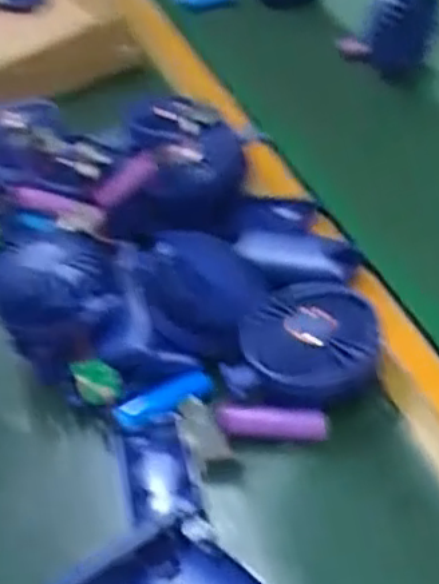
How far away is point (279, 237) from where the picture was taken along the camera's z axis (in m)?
0.669

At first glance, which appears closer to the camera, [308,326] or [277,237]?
[308,326]

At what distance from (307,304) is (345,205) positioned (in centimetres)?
45.3

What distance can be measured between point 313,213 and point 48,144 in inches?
9.61

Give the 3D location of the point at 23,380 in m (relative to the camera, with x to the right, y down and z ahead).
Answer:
(-0.141, 0.064, 0.626)

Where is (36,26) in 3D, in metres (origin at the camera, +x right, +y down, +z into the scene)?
(-0.264, -0.382, 1.351)

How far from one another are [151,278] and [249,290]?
6.7cm

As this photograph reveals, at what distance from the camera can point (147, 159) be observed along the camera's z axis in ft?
2.446

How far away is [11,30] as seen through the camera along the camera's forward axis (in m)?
1.381

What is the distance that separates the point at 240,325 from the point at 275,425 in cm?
7.6

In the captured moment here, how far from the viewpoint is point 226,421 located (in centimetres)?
54.0

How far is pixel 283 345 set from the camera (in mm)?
550

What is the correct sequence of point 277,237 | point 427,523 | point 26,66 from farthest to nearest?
point 26,66 → point 277,237 → point 427,523

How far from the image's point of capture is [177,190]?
2.345 feet

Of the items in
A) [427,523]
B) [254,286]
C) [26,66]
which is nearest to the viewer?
[427,523]

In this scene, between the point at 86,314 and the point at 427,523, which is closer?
the point at 427,523

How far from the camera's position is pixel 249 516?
1.653ft

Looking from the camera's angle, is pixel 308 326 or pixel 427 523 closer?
pixel 427 523

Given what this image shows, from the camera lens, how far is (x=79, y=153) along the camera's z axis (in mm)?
756

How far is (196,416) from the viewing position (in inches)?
20.85

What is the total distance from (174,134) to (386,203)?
300 millimetres

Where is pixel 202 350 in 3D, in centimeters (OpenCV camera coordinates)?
(-1.1, 4.0, 58.2)

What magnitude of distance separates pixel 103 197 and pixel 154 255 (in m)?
0.129
